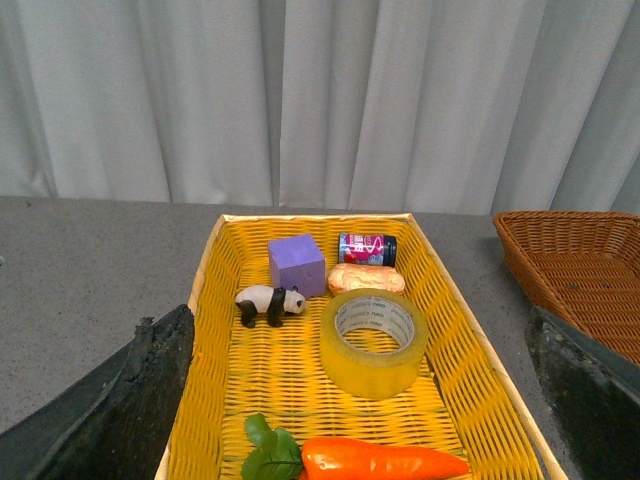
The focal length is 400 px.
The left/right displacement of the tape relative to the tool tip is 3.3 cm right.
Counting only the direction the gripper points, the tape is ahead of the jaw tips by 18.3 cm.
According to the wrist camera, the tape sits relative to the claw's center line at 22.3 cm down.
